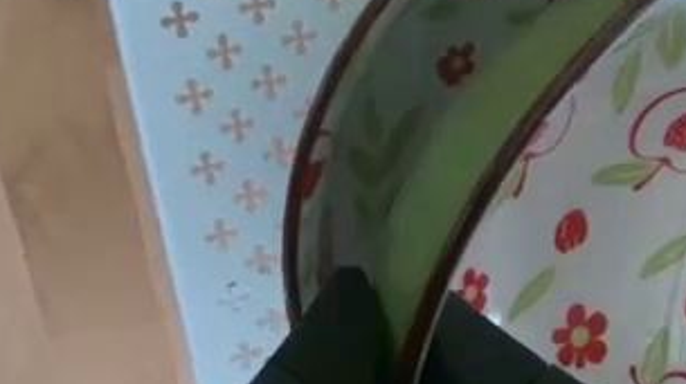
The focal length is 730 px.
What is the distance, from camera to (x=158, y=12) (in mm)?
133

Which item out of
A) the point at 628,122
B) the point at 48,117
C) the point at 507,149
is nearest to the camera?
the point at 507,149

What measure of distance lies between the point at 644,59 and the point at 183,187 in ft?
0.286

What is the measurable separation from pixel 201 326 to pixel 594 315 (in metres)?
0.079

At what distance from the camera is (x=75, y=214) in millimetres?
274

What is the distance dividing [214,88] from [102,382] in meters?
0.207

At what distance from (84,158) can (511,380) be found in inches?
9.01

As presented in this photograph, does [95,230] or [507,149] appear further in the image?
[95,230]

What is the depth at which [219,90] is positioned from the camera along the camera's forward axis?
0.139 m

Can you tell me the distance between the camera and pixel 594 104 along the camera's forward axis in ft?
0.426

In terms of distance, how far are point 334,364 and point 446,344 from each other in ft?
0.044

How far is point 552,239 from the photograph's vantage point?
0.136 m

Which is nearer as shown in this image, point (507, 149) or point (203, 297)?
point (507, 149)

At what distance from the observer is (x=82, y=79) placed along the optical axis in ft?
0.847

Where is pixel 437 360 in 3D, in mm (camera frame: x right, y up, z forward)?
(10, -18, 77)

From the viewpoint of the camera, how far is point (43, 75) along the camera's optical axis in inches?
9.99

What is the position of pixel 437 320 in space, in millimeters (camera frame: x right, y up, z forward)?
(10, -14, 82)

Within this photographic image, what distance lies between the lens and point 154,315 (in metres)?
0.299

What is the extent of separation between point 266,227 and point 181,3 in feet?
0.156

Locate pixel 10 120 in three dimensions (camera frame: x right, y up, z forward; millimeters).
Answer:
(-119, 26, 255)

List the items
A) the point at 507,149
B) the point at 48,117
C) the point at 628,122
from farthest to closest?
1. the point at 48,117
2. the point at 628,122
3. the point at 507,149

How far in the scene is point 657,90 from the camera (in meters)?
0.133

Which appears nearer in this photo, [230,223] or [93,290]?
[230,223]
